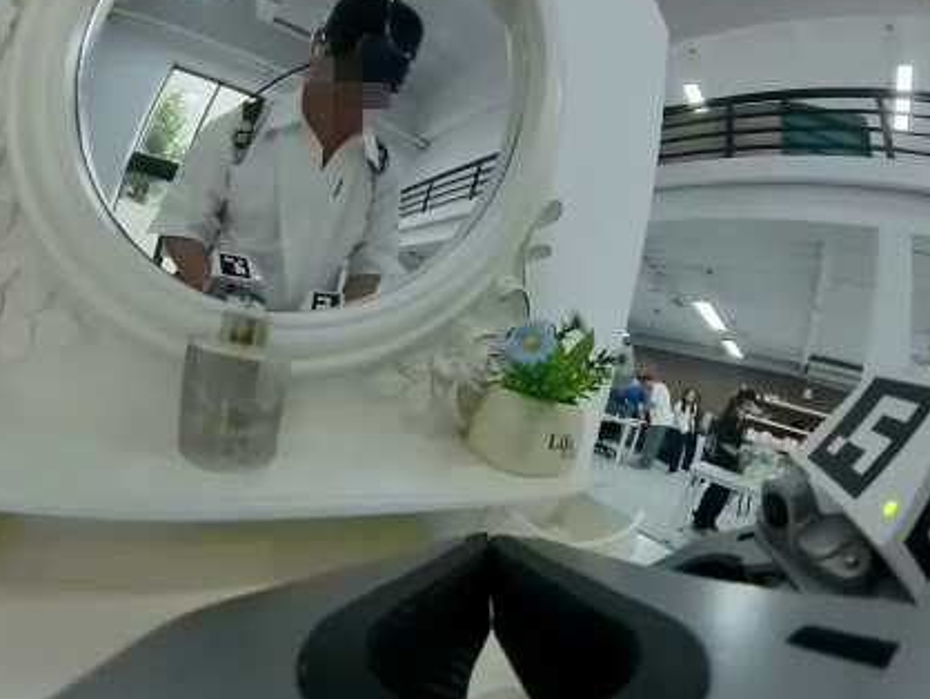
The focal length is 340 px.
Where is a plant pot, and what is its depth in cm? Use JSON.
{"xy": [523, 435], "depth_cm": 31.5}
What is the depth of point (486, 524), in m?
0.294
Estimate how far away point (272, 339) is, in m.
0.226
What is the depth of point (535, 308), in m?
0.450
